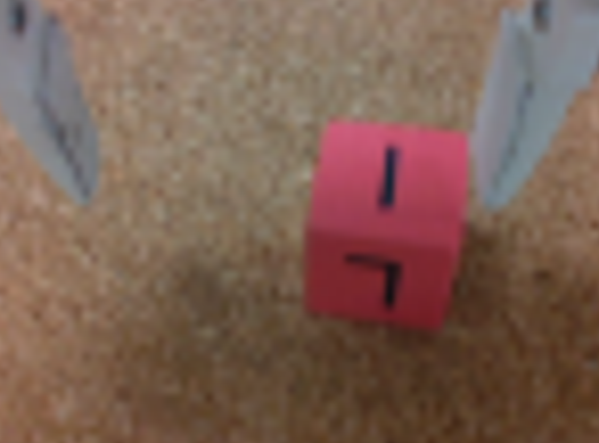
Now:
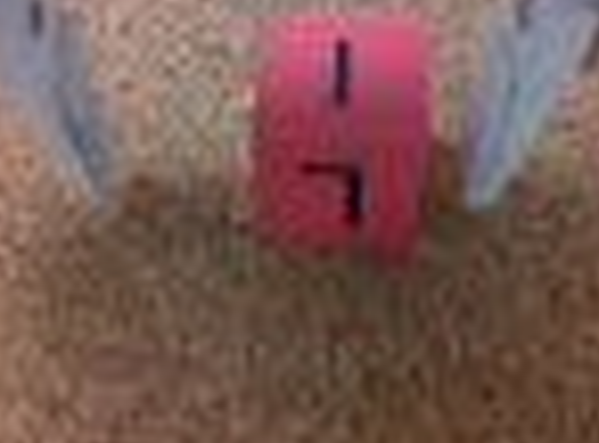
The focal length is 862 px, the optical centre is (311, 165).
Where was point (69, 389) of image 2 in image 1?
[132, 433]
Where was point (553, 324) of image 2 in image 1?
[561, 413]
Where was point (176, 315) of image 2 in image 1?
[227, 374]
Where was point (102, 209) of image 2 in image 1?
[169, 270]
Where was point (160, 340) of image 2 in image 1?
[212, 396]
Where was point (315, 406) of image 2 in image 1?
out of view
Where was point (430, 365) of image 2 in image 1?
[447, 440]
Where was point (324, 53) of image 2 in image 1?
[374, 157]
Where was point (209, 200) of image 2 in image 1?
[262, 269]
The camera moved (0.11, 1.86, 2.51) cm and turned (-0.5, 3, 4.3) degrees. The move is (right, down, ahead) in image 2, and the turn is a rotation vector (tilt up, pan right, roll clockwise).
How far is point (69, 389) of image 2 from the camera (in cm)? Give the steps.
Match in image 1: (132, 433)
Lens distortion: small
With the camera's turn undone = (132, 433) rotated by (0.5, -3, -4.3) degrees = (106, 442)
Disparity in y = 442 − 389 = 53 px
Pixels from centre = 442 − 165 = 277 px
Depth = (focal length × move down − pixels from centre × move ahead) / disparity = (862 × 1.86 − 277 × 2.51) / 53 = (1603.32 − 695.27) / 53 = 908.05 / 53 = 17.1 cm
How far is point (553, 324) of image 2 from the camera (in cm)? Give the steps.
Match in image 1: (561, 413)
Lens distortion: small
With the camera's turn undone = (561, 413) rotated by (0.5, -3, -4.3) degrees = (529, 384)
Disparity in y = 384 − 324 = 60 px
Pixels from centre = 384 − 165 = 219 px
Depth = (focal length × move down − pixels from centre × move ahead) / disparity = (862 × 1.86 − 219 × 2.51) / 60 = (1603.32 − 549.69) / 60 = 1053.63 / 60 = 17.6 cm
